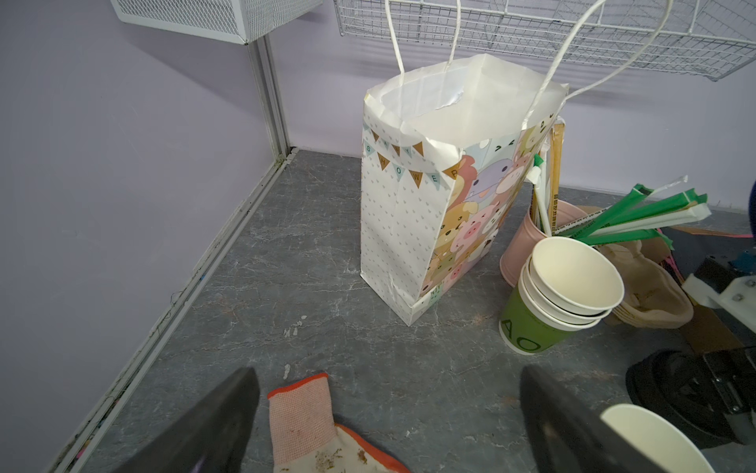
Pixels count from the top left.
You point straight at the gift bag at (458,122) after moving 0.113 metres right and 0.048 metres up.
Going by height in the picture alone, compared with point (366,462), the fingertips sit higher.
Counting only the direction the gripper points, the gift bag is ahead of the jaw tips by 0.355 metres.
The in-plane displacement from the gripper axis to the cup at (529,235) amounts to 0.210 metres right and 0.086 metres down.
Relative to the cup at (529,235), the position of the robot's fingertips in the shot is lower.
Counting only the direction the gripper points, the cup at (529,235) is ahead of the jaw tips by 0.273 metres.
